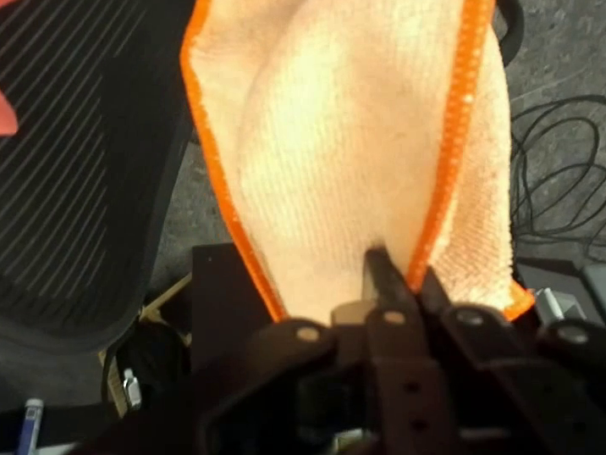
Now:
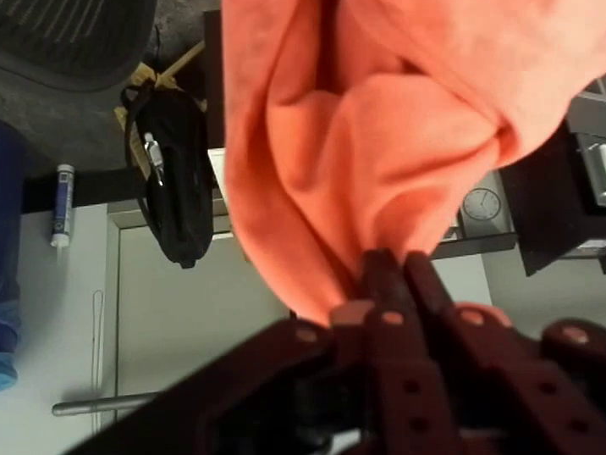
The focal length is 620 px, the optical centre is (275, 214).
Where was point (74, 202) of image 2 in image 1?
[38, 442]
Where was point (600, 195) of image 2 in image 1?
hidden
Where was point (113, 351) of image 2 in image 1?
out of view
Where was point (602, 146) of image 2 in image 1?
hidden
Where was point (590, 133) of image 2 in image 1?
hidden
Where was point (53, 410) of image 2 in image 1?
out of view
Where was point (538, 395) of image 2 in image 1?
on the gripper
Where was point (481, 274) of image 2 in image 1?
out of view
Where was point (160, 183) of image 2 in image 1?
hidden
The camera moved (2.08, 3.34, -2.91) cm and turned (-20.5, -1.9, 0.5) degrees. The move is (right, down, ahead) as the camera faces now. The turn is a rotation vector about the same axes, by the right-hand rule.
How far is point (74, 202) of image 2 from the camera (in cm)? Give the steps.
Same point in image 1: (38, 442)
Lens distortion: small
Without the rotation = (38, 442) rotated by (20.5, 1.9, -0.5) degrees = (76, 211)
Disparity in y = 211 - 202 = 9 px, too small to triangulate
Depth ≈ 251.8 cm
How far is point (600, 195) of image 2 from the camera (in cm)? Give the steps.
Same point in image 1: hidden, so can't triangulate
Depth ≈ 174.0 cm
